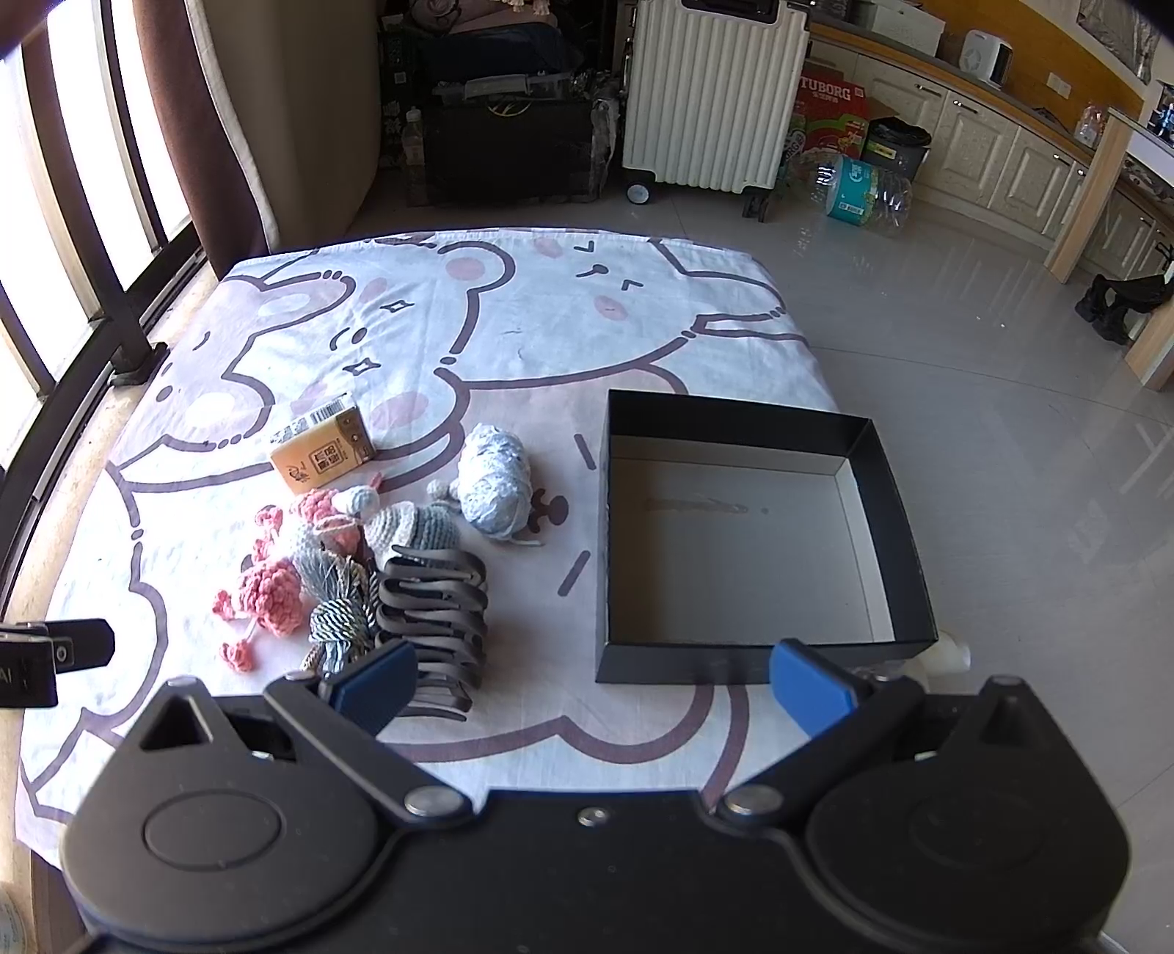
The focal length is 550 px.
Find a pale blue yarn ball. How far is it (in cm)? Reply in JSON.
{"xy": [496, 474], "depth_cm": 34.2}
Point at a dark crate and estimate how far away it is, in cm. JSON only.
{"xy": [514, 140], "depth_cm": 88.7}
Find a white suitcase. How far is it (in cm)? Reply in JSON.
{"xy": [712, 96], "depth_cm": 85.1}
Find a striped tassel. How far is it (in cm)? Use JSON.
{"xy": [340, 613], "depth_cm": 28.8}
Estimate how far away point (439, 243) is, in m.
0.57
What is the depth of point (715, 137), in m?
0.93
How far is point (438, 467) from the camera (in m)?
0.39
